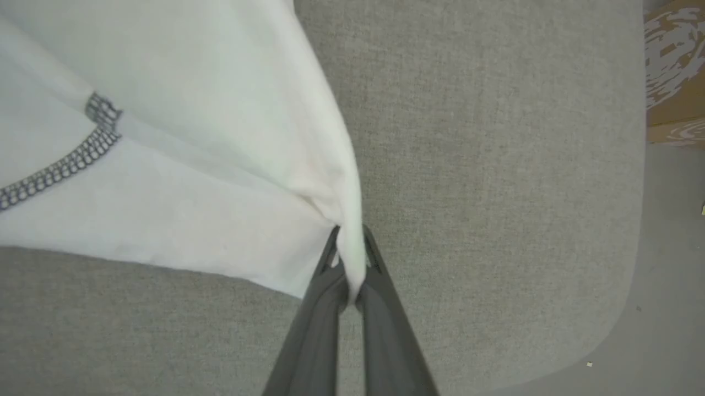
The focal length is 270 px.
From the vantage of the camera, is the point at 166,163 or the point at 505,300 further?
the point at 505,300

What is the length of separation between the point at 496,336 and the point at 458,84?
0.142 meters

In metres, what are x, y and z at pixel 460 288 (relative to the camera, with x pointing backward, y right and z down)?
(-0.147, 0.058, 0.039)

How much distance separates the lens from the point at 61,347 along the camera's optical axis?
0.102 m

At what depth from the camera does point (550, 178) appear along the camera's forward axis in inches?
6.13

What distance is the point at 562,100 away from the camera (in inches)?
6.03

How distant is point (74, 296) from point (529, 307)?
227 millimetres

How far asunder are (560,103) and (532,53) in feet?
0.110

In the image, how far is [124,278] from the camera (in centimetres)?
10.8

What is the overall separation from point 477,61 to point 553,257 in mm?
121

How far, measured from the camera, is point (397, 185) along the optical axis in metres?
0.130

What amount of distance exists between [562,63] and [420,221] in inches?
4.99

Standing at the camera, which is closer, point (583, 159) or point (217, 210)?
point (217, 210)

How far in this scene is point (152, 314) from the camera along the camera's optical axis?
111 mm

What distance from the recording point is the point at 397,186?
0.427ft

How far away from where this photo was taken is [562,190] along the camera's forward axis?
159mm

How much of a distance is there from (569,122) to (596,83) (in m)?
0.036

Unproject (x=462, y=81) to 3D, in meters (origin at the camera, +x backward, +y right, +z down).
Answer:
(-0.133, 0.054, -0.068)

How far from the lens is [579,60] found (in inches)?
6.15

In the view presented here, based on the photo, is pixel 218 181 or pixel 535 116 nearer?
pixel 218 181

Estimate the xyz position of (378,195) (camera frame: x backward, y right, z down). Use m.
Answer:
(-0.128, 0.012, -0.010)
